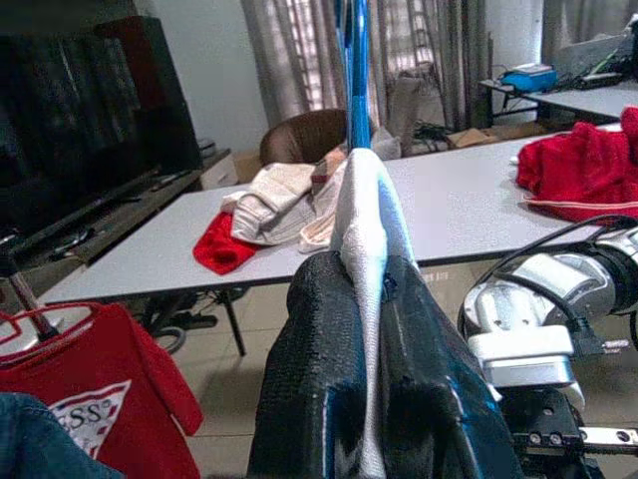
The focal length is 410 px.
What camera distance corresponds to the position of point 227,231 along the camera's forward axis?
888mm

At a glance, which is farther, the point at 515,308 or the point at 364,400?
the point at 515,308

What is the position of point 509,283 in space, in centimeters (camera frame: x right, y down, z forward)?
(13.6, 2.8, 28.9)

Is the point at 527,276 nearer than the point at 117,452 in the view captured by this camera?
Yes

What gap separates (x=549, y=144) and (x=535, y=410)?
0.772 meters

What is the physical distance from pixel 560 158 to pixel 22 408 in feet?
3.235

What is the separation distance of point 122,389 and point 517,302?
698 mm

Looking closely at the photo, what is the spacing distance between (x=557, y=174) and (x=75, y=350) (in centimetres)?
94.6

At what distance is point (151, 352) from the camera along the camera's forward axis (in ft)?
2.421

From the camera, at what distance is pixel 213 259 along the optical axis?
0.861 meters

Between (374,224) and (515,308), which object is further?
(515,308)

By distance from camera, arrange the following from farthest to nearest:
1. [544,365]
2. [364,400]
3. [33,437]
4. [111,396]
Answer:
[111,396]
[33,437]
[544,365]
[364,400]

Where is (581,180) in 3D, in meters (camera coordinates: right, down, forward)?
(0.514, -0.127, 0.789)

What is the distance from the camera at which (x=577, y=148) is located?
804 mm

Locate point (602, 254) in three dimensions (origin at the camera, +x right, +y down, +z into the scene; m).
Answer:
(0.219, 0.008, 0.312)

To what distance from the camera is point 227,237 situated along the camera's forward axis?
2.872 ft

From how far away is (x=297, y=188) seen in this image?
0.910m

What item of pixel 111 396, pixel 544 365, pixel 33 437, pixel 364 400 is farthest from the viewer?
pixel 111 396

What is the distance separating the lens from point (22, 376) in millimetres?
617

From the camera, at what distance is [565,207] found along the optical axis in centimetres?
74.9

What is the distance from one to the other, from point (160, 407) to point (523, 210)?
0.821 m

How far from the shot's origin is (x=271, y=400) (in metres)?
0.061
